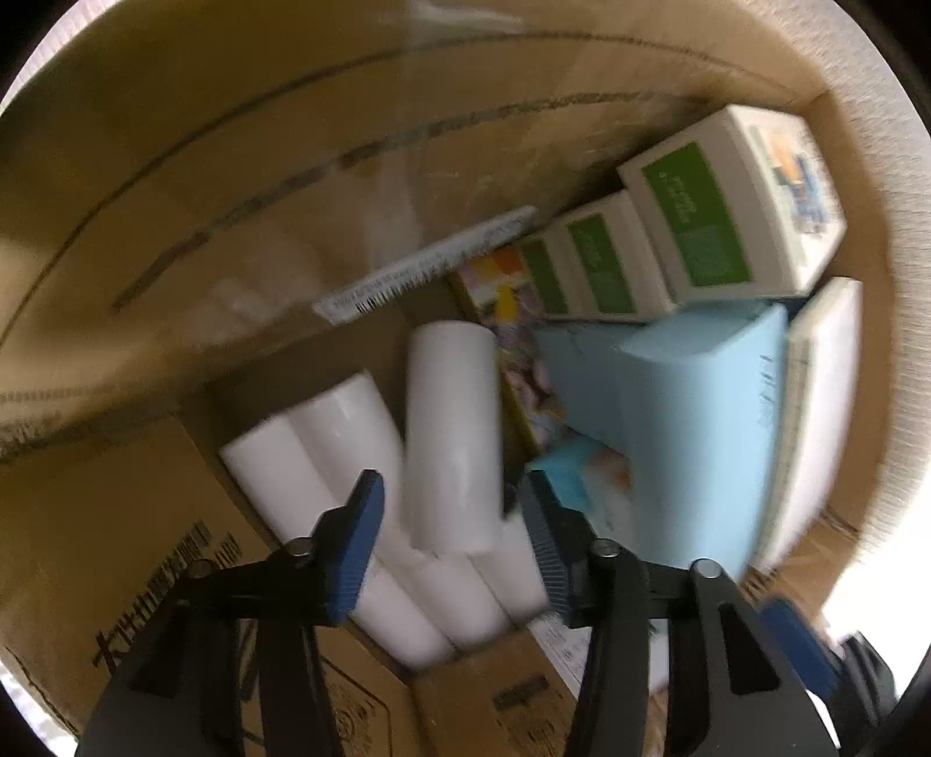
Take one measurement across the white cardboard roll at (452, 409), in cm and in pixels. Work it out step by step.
True size ≈ 12.3 cm
Opposite edges: (451, 321), (454, 553)
Size in pixels = √((454 - 451)² + (553 - 321)²) = 232 px
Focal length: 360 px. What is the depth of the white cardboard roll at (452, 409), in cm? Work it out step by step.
Depth = focal length · true size / size in pixels = 360 · 12.3 / 232 = 19.1 cm
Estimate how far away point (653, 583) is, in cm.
6.2
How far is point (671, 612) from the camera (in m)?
0.06
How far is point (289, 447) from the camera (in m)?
0.18
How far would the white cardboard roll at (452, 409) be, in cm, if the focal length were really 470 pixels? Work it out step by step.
Depth = focal length · true size / size in pixels = 470 · 12.3 / 232 = 24.9 cm
